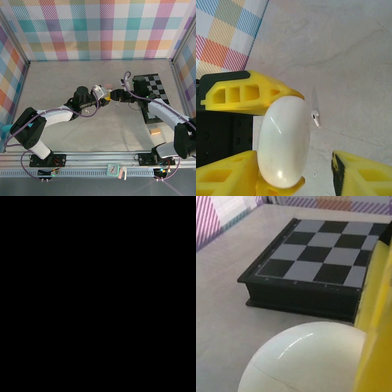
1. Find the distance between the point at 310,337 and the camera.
About 0.079 m.
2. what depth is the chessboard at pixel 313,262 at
It's 0.410 m away.
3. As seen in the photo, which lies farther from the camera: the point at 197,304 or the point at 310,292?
Probably the point at 197,304.
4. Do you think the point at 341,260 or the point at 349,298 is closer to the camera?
The point at 349,298 is closest.
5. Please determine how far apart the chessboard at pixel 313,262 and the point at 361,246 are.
They're about 0.071 m apart.
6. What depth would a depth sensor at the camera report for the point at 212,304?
0.449 m or so.
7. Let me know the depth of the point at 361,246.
It's roughly 0.420 m from the lens.
